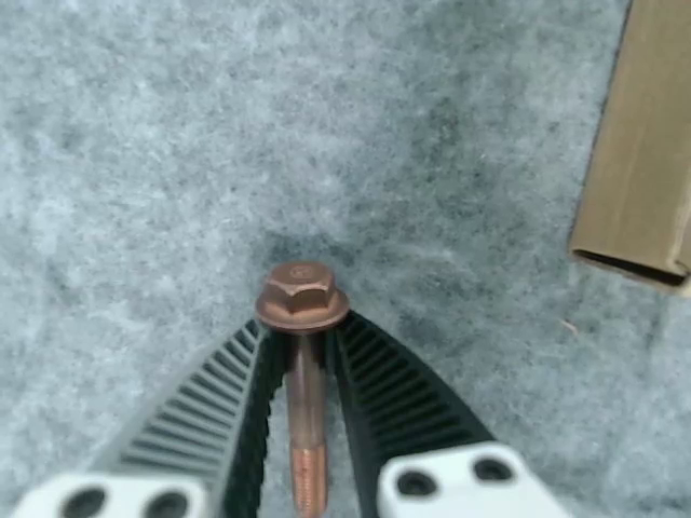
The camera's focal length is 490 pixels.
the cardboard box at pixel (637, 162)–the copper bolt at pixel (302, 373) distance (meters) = 0.096
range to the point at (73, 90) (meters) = 0.128
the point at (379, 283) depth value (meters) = 0.141
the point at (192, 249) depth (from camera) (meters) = 0.135
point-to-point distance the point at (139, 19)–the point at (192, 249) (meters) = 0.062
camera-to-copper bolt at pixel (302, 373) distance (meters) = 0.117
